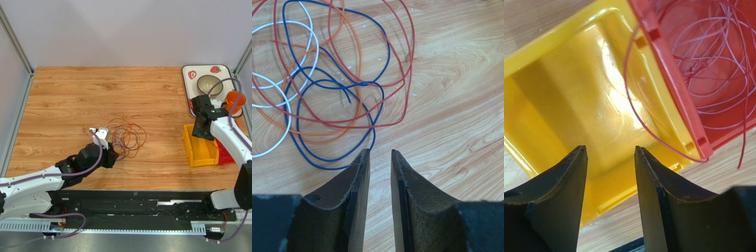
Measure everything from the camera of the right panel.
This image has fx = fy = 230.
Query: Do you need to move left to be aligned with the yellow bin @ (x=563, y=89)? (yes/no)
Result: Yes
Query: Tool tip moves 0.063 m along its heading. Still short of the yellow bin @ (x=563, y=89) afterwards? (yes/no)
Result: Yes
